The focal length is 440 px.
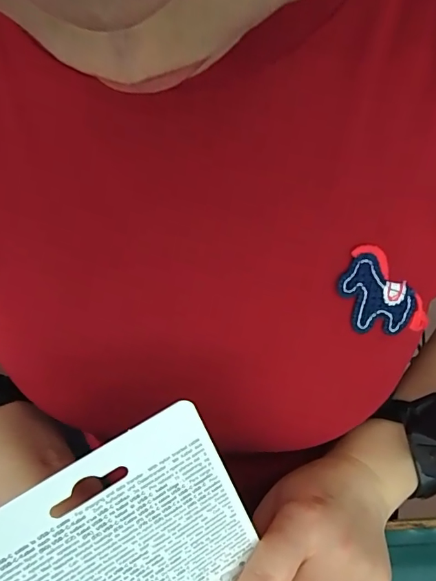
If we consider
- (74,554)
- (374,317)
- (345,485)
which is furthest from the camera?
(345,485)

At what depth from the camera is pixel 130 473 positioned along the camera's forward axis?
164 millimetres

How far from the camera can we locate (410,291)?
0.675 ft

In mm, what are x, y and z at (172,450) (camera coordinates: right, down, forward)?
(-18, 65, 170)

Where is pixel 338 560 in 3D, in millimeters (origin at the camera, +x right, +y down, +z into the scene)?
(60, 133, 198)

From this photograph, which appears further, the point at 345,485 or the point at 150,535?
the point at 345,485

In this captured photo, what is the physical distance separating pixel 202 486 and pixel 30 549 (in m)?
0.070

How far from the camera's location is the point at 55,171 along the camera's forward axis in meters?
0.198

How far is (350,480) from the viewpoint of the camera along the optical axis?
0.244m

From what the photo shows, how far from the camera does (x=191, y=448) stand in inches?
6.80

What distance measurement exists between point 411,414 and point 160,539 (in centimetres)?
16.9

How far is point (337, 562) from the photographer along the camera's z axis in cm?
19.7

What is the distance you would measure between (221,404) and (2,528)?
111 mm

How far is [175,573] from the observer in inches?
7.05

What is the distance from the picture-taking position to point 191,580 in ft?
0.602

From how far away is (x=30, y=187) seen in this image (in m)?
0.202

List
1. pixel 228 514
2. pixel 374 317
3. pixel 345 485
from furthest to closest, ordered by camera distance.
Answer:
pixel 345 485
pixel 374 317
pixel 228 514

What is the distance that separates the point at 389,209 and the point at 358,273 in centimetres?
2.8

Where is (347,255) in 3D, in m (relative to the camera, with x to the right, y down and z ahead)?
(0.057, -0.013, 0.198)

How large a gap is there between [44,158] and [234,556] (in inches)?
7.70

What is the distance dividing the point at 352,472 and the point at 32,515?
7.12 inches

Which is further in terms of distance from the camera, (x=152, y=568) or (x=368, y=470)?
(x=368, y=470)

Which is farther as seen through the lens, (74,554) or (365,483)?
(365,483)
